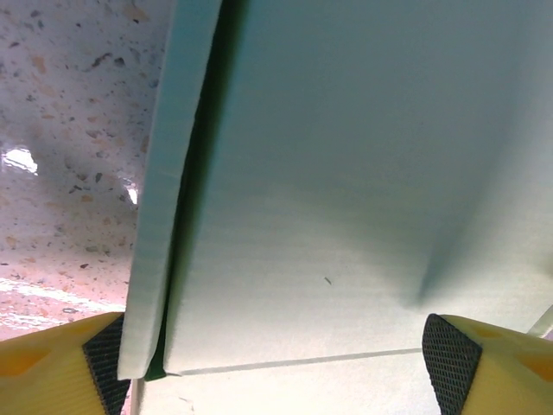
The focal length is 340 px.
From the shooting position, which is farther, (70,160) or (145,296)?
(70,160)

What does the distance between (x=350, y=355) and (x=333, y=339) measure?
0.038 ft

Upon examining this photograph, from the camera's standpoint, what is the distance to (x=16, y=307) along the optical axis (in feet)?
0.35

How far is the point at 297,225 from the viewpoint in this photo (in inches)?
2.64

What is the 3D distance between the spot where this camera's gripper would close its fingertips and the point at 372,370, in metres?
0.03

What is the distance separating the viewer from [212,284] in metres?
0.07

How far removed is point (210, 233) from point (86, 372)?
41 mm

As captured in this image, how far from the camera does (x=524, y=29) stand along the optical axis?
6.3 centimetres

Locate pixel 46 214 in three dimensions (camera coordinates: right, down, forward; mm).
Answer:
(-65, 2, 94)

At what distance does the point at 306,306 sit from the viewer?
0.260 ft

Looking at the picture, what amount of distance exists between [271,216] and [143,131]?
4.8 centimetres

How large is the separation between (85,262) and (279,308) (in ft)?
0.22

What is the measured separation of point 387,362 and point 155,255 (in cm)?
8.2

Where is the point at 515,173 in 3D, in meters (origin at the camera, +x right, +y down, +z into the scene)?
(0.056, -0.008, 0.079)

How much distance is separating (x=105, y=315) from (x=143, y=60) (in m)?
0.06

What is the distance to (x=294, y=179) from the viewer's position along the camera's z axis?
0.06 metres

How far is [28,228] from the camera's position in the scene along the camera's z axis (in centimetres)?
9.4

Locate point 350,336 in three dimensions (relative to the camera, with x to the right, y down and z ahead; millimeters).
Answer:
(20, 35, 90)

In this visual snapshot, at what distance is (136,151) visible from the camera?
92 mm

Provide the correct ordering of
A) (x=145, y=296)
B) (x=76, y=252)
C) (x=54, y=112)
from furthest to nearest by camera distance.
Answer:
(x=76, y=252) > (x=54, y=112) > (x=145, y=296)

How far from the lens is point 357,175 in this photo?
65 mm

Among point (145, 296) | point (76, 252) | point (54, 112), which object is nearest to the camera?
point (145, 296)

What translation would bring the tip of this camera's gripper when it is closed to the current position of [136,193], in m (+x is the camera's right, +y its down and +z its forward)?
(-0.042, -0.038, 0.005)

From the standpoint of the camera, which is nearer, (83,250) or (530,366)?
(530,366)

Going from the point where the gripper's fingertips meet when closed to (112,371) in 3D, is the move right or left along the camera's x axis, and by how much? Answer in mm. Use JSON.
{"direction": "left", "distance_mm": 41}

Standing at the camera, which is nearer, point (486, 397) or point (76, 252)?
point (486, 397)

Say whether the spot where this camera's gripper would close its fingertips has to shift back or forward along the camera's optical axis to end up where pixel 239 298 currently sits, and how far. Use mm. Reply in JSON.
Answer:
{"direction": "back", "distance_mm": 21}
